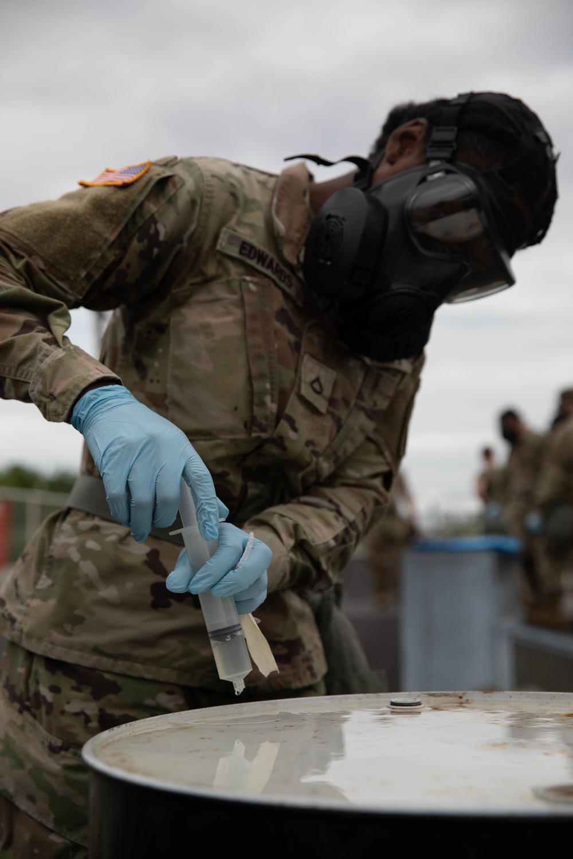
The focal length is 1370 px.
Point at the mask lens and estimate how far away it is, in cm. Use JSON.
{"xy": [459, 235], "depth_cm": 147.2}
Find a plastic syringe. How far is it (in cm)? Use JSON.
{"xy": [215, 606], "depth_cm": 121.7}
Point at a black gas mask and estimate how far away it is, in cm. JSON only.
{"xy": [416, 242], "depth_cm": 146.6}
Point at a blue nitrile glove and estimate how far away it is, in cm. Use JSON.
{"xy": [144, 462], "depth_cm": 119.6}
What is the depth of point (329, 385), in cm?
150.7
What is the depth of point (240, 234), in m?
1.427
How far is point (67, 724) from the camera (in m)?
1.339
